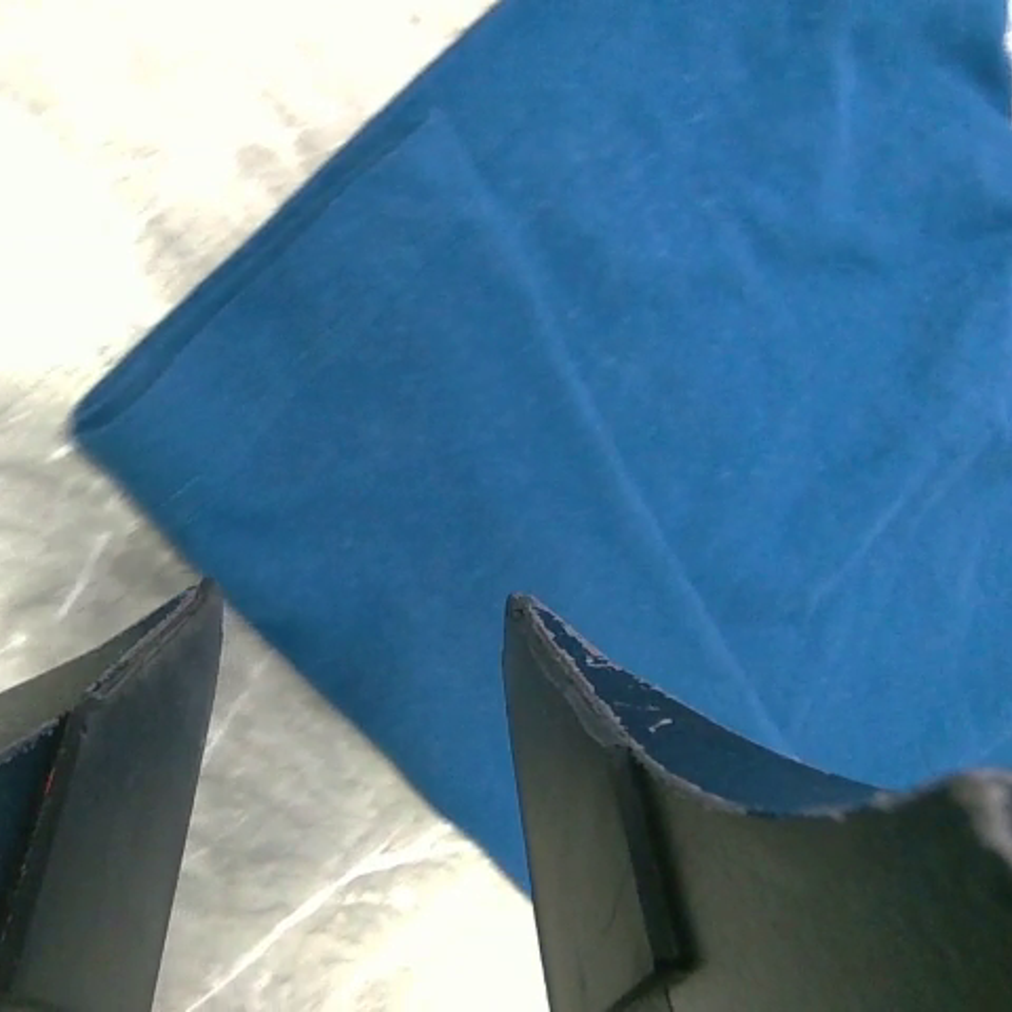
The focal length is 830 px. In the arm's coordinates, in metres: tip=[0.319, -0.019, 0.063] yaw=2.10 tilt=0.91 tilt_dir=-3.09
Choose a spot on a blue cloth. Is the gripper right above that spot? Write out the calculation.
Blue cloth: at (660, 327)
Where the gripper would land: (267, 569)
Error right in the picture ≈ 0.119 m
Error up in the picture ≈ 0.060 m
Picture right, in the arm's axes = (cos(yaw), sin(yaw)) = (cos(2.10), sin(2.10)) = (-0.505, 0.863)
Picture up, in the arm's axes = (-sin(yaw), cos(yaw)) = (-0.863, -0.505)
Move = error right · picture right + error up · picture up = 0.119 · (-0.505, 0.863) + 0.060 · (-0.863, -0.505) = (-0.112, 0.072) m
Target = tip + move = (0.319, -0.019) + (-0.112, 0.072) = (0.207, 0.053) m
Distance to move = √((-0.112)² + 0.072²) = 0.133 m
Lined up (within 0.02 m)? 0.133 ≥ 0.02, so no
